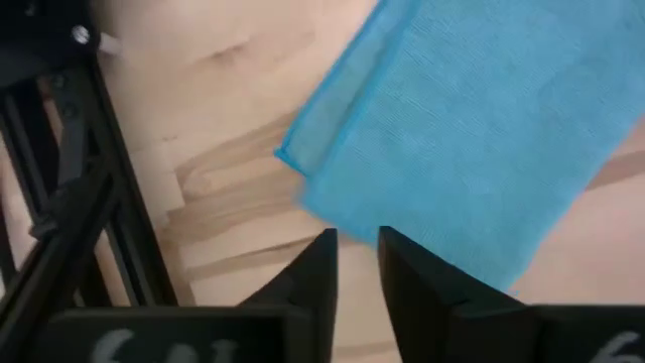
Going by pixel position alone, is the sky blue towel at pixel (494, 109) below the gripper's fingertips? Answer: no
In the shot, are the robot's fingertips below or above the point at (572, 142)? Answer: below
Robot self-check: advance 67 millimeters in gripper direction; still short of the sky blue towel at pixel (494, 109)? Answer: yes
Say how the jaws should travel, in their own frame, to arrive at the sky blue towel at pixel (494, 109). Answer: right: 88 millimeters, up: 32 millimeters, forward: 97 millimeters
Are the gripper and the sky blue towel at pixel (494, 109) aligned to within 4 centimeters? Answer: no
